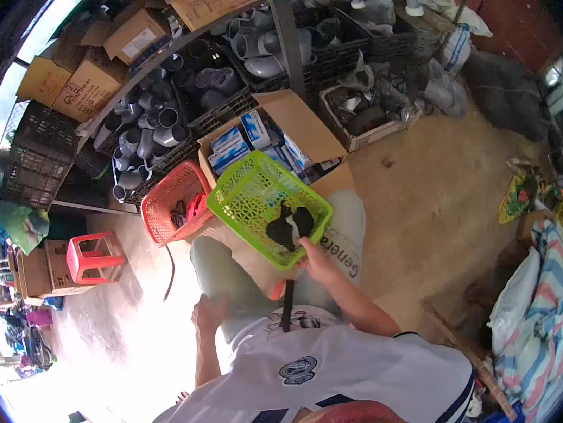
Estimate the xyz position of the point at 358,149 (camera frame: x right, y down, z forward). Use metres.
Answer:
(0.422, -0.340, 1.105)

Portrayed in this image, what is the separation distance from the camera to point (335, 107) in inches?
38.00

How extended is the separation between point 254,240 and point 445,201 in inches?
46.28

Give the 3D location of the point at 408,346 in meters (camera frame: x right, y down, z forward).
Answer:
(0.164, 0.173, 0.205)

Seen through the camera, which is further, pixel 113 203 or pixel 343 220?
pixel 113 203

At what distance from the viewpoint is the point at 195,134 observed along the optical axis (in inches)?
37.47

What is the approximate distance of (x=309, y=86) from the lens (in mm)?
976

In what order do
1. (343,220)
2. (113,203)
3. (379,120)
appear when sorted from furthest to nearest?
(113,203) → (379,120) → (343,220)

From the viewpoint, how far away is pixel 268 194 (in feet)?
2.140

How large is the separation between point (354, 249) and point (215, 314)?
412 mm

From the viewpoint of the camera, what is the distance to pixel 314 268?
511mm

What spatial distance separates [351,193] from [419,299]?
2.706 ft

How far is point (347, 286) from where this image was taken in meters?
0.475

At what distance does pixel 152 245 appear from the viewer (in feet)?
4.070

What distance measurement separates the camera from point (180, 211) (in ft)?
4.017

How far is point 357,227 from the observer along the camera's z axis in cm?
57.6

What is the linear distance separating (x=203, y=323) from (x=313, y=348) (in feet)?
1.022

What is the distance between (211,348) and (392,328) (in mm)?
425

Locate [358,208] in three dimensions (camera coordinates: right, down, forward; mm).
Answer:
(219, -9, 594)

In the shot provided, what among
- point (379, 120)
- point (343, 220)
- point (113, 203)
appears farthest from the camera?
point (113, 203)

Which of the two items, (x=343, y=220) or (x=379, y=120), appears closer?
(x=343, y=220)

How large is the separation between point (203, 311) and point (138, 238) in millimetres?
1106
